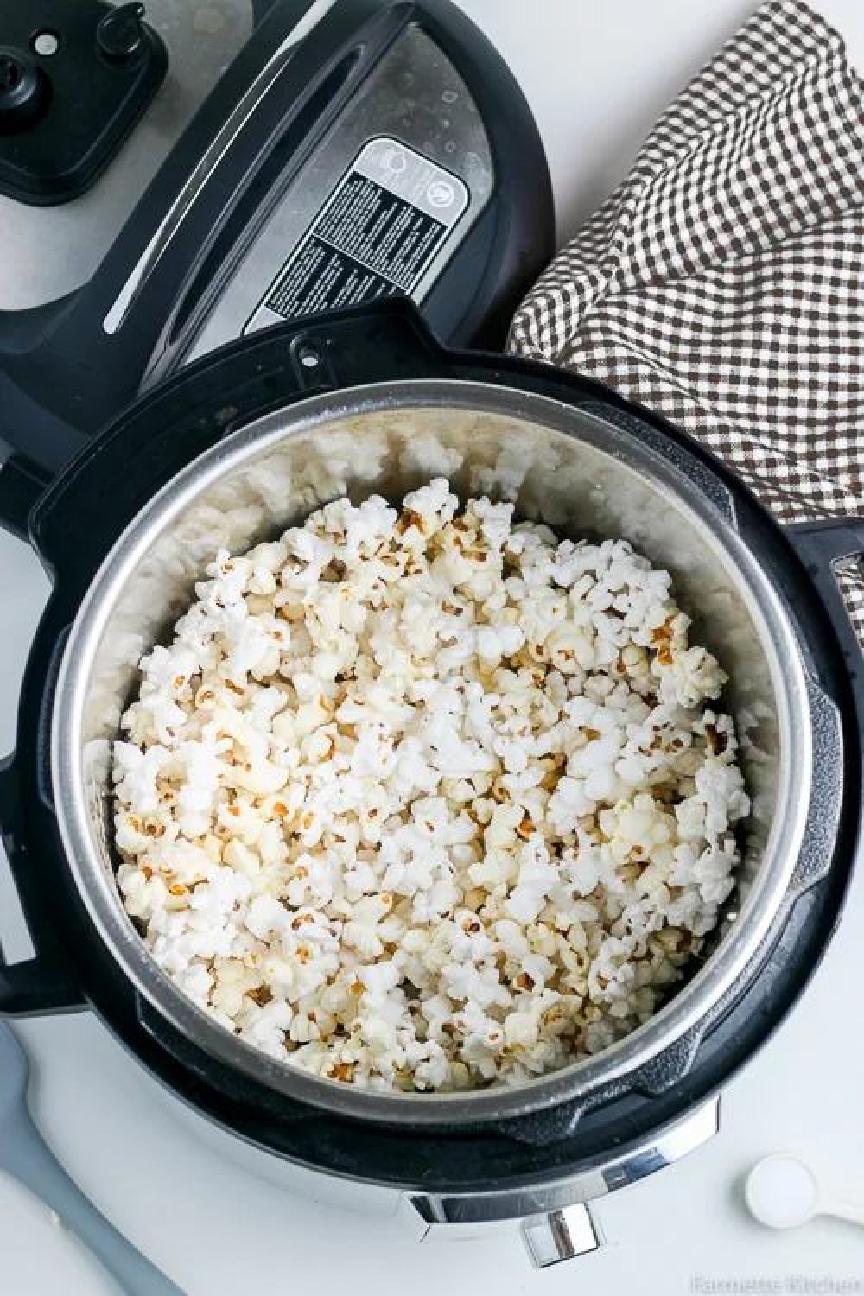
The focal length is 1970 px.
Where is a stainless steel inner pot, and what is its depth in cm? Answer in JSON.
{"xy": [545, 489], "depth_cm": 67.7}
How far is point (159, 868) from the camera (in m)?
0.642
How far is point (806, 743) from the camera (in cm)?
59.6
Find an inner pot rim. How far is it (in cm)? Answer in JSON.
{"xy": [581, 1068], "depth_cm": 57.4}
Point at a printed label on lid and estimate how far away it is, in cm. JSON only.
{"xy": [367, 235], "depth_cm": 70.4}
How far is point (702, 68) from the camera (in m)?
0.766
